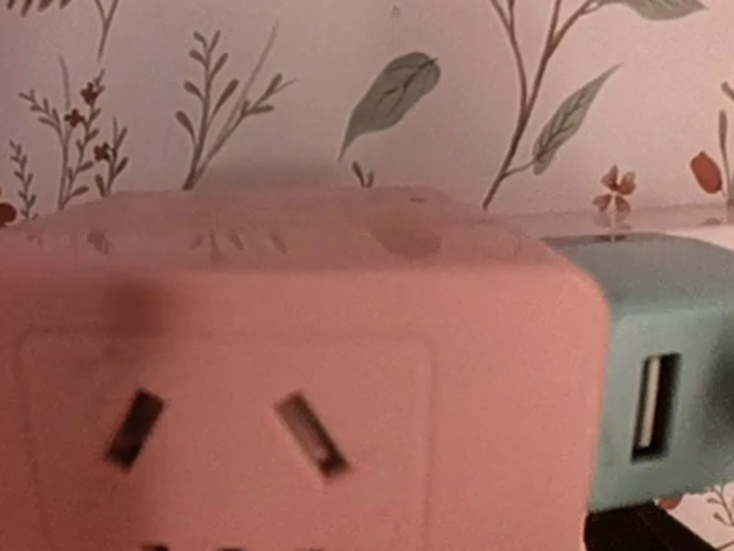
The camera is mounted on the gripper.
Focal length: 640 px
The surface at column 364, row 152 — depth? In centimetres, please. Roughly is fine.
I'd estimate 13 cm.
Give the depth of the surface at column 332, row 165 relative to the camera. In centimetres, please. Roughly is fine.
13 cm.
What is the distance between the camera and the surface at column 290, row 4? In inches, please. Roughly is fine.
Around 5 in.
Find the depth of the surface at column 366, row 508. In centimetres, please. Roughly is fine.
Approximately 5 cm.
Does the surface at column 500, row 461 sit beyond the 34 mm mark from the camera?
yes
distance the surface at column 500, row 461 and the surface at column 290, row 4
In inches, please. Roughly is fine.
It's about 4 in.
